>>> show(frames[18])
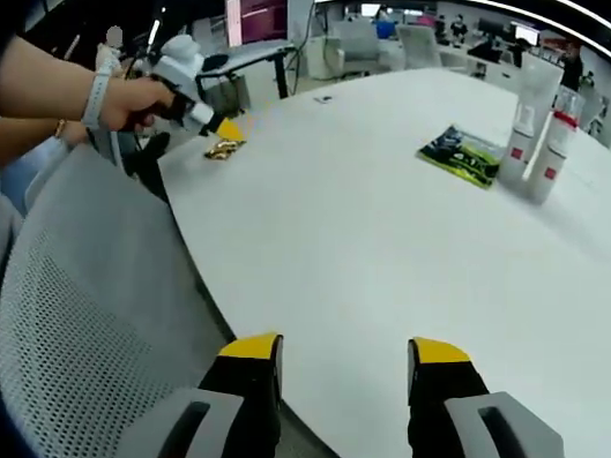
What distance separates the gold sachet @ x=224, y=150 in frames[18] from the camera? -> Approx. 15.7 inches.
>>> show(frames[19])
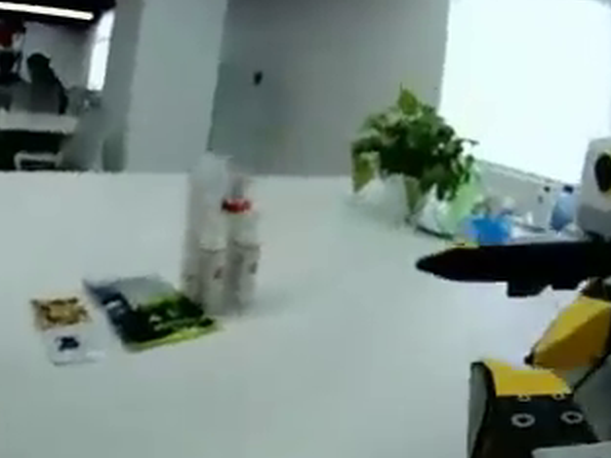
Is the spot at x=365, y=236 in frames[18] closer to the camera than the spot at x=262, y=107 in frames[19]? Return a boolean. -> True
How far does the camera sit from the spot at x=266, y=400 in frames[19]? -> Approx. 14.1 inches.
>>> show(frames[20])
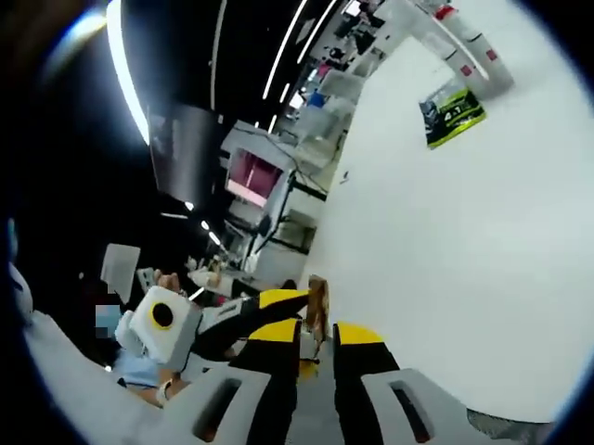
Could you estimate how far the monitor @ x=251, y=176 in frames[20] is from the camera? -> Approx. 30.0 inches.
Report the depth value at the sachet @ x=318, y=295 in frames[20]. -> Approx. 5.3 inches.
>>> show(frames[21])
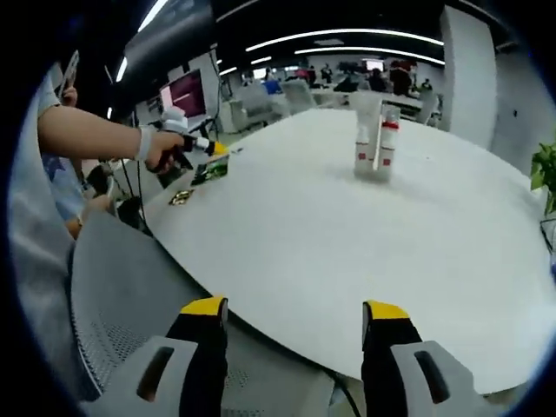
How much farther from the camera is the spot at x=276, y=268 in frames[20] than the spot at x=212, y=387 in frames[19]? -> 57.5 inches.
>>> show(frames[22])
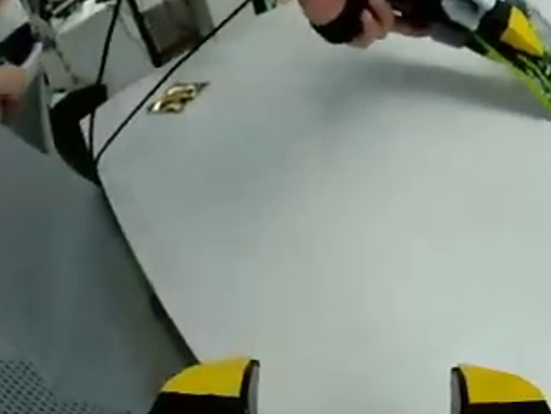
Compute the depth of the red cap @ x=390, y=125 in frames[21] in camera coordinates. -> Approx. 11.5 inches.
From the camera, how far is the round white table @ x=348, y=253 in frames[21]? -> Approx. 9.7 inches.
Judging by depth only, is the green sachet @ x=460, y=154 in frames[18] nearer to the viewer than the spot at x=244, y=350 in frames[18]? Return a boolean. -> False
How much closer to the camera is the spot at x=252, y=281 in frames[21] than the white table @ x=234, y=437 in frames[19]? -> 2.7 inches.
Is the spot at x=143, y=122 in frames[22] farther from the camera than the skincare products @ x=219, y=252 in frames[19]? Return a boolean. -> False
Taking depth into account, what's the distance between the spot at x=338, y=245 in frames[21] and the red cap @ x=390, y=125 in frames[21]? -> Approx. 10.2 inches.
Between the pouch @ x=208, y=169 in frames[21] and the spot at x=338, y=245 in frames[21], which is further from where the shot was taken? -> The pouch @ x=208, y=169 in frames[21].
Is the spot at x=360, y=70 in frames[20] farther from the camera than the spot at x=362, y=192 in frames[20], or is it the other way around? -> The spot at x=360, y=70 in frames[20].
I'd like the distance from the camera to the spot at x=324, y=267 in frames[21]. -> Approx. 9.3 inches.
